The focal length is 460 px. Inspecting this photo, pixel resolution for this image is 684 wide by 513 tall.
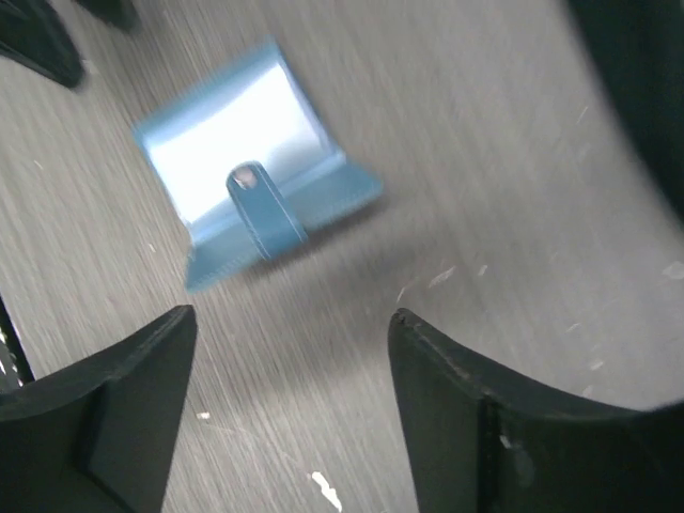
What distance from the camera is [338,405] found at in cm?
28.3

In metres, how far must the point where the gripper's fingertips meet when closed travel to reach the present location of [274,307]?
0.137

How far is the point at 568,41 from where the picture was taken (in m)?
0.282

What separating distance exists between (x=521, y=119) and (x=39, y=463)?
28.9 cm

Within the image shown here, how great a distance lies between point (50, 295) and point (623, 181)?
0.357 m

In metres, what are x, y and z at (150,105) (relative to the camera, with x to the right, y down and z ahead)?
(-0.120, -0.095, 0.280)

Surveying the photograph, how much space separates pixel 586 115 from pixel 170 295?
0.889 ft

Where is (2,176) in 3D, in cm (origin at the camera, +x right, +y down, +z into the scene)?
(-22.0, -5.2, 27.9)

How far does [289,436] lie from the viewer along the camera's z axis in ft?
0.929

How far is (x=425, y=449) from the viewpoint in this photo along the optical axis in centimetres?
11.1

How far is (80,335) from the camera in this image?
281mm

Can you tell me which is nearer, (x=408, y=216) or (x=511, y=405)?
(x=511, y=405)

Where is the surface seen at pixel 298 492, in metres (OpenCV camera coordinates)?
(-0.027, 0.147, 0.284)

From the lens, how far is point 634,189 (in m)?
0.284

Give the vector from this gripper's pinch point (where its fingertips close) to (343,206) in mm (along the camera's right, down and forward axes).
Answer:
(18, -46, 96)

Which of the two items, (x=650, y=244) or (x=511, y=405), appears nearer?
(x=511, y=405)

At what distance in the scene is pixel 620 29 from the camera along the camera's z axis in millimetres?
267

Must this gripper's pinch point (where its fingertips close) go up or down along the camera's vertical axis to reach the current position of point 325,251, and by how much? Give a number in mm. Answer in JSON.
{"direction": "up", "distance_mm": 23}

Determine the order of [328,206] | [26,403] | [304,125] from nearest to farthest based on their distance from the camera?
[26,403] → [328,206] → [304,125]

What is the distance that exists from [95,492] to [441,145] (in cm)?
25.4

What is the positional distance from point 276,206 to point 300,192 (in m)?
0.060

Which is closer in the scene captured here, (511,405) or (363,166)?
(511,405)

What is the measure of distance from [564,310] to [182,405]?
0.234m

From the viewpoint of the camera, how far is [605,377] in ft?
0.934

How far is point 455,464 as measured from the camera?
90mm

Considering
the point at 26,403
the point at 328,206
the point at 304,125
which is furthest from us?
the point at 304,125

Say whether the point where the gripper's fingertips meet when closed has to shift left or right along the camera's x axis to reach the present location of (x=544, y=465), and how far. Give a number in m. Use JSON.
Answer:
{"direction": "right", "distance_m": 0.042}
